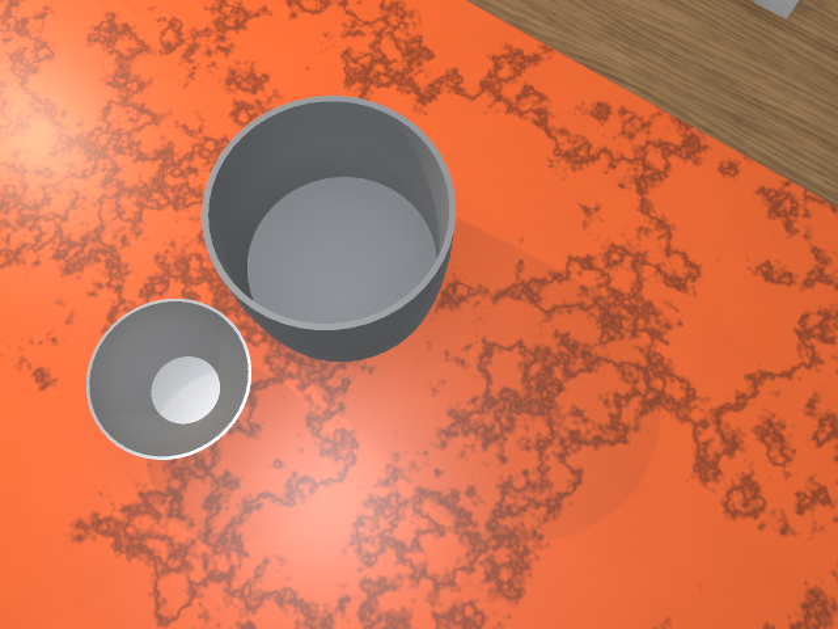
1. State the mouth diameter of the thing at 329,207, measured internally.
13.0cm.
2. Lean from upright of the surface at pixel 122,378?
37 degrees.
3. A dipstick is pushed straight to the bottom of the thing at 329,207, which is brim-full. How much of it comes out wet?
8.7cm.
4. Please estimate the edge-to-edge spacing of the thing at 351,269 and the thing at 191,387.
1.0cm.
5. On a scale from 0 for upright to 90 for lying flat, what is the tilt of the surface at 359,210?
90 degrees.
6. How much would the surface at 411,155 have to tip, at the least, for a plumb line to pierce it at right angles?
89 degrees.
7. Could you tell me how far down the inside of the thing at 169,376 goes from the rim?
3.7cm.
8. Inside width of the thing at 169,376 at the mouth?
9.1cm.
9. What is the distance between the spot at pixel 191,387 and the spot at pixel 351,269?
12.3cm.
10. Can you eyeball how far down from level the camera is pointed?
73 degrees.
